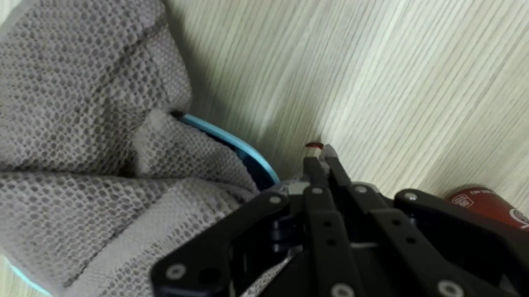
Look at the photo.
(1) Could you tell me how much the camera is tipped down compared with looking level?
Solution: Approx. 64 deg
